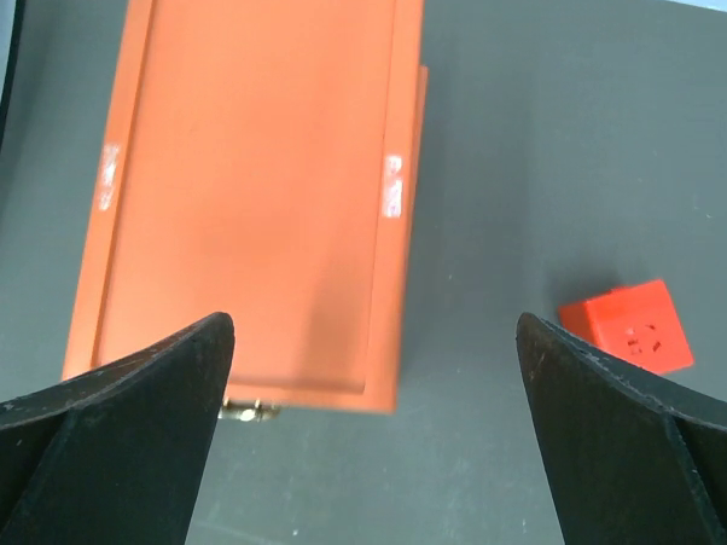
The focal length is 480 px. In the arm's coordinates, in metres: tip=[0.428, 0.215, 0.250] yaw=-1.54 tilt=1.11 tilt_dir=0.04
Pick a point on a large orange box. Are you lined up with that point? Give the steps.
Large orange box: pixel (259, 167)
Spot straight below the gripper: (381, 340)
Gap right in the image ≈ -0.063 m
Gap up in the image ≈ 0.088 m
Image right, in the arm's axes = (cos(yaw), sin(yaw)) = (cos(-1.54), sin(-1.54)) = (0.031, -1.000)
Image up, in the arm's axes = (-sin(yaw), cos(yaw)) = (1.000, 0.031)
Move = gap right · image right + gap up · image up = -0.063 · (0.031, -1.000) + 0.088 · (1.000, 0.031) = (0.086, 0.066) m
Goal = tip + move = (0.428, 0.215) + (0.086, 0.066) = (0.514, 0.281) m
Distance to move = √(0.086² + 0.066²) = 0.108 m
Lined up (within 0.02 m)? 0.108 ≥ 0.02, so no
